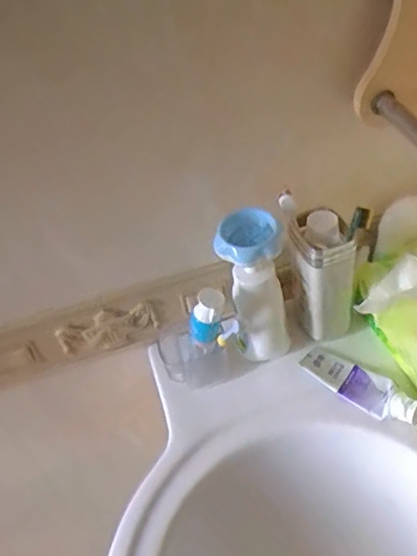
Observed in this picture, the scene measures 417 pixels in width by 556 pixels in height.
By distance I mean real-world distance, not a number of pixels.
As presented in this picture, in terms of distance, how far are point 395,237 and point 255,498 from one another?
346mm

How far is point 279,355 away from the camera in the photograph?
2.199 feet

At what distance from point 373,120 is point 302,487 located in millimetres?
394

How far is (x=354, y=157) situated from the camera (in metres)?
0.640

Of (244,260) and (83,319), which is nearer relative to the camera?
(244,260)

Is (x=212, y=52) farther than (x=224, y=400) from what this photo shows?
No

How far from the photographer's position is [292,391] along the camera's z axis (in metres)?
0.634

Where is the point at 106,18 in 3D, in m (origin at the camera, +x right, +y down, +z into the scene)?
(-0.085, -0.220, 0.487)

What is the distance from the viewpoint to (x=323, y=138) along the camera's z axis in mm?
634

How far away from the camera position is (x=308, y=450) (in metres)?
0.607

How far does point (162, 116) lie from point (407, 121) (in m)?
0.247

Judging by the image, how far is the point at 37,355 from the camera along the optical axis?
68.0 cm

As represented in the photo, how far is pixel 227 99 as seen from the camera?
1.960ft

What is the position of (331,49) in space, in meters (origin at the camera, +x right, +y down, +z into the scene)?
(0.130, -0.242, 0.587)

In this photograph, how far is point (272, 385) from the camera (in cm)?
64.1

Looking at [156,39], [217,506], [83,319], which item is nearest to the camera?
[156,39]

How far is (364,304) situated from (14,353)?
40.4 cm

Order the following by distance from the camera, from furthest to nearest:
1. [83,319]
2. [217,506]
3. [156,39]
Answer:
[83,319], [217,506], [156,39]

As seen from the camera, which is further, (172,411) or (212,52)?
(172,411)

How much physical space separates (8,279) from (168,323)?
0.190 meters

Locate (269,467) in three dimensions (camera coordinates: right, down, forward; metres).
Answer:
(0.067, 0.207, 0.606)

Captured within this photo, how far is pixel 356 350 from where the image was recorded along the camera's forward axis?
0.660 metres

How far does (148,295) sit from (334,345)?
230 millimetres
